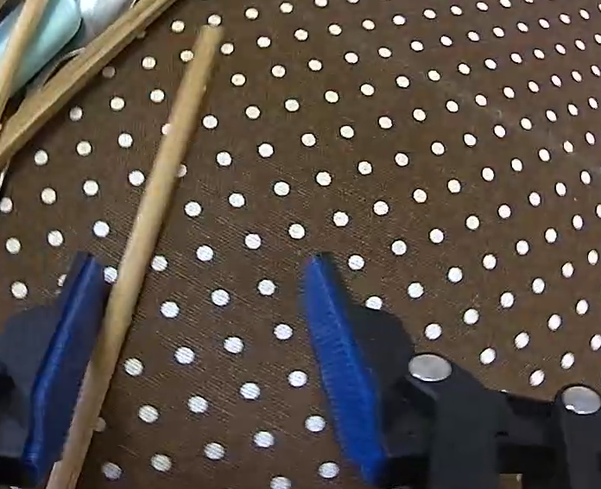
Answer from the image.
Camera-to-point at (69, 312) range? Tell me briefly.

Roughly 9.5 cm.

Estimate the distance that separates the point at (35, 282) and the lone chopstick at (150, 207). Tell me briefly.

roughly 3.4 cm

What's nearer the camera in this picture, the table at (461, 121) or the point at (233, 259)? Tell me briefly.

The point at (233, 259), it seems.

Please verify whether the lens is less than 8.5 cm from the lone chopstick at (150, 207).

nope

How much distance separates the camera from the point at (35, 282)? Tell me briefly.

Looks like 11.9 cm.

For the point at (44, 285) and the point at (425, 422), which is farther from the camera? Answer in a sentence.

The point at (44, 285) is further away.

